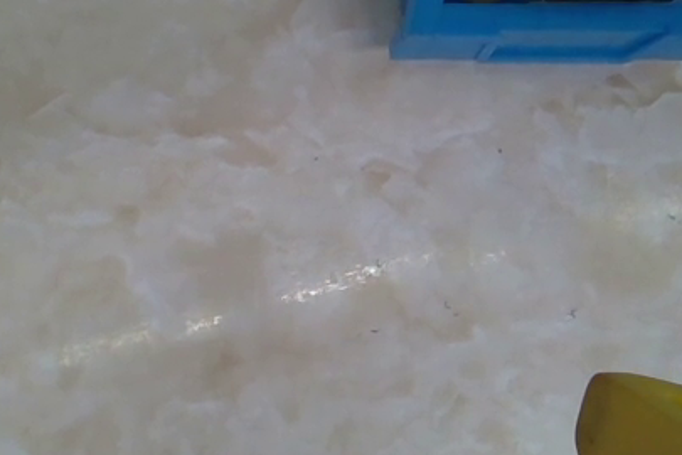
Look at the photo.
**Question:** Would a 50cm advance of the TCP along its approach vector fall short of the bin seen at (527, 46)? Reply YES or NO.
**Answer:** NO

**Question:** Exercise: find the lateral displacement from the fingertips to the bin seen at (527, 46). Measure in centimeters.
**Answer:** right 12.4

